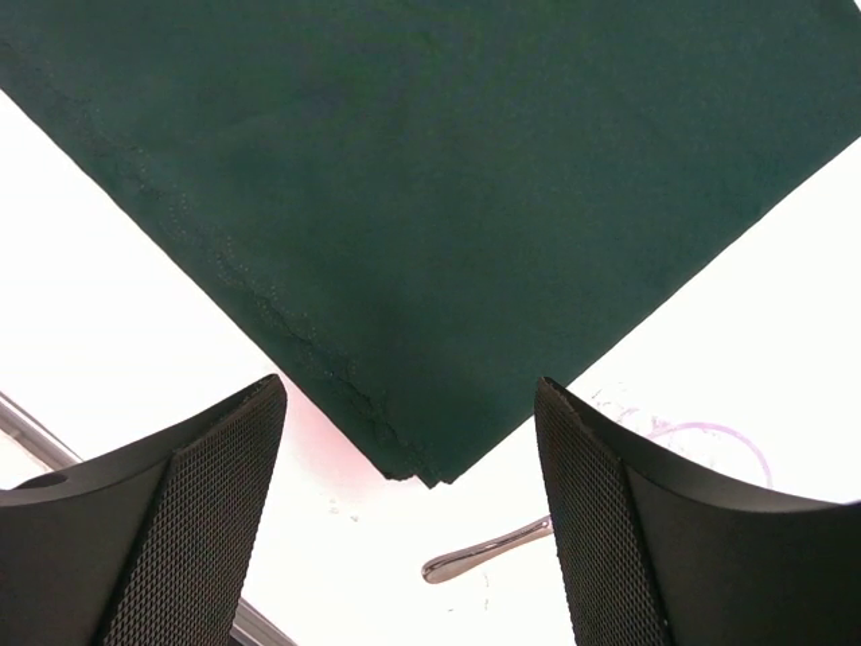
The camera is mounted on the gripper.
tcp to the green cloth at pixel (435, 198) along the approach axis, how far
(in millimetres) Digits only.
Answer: 168
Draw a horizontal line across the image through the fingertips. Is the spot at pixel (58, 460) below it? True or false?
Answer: True
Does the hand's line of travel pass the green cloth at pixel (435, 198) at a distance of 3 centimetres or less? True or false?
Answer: False
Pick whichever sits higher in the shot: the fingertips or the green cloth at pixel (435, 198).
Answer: The green cloth at pixel (435, 198)
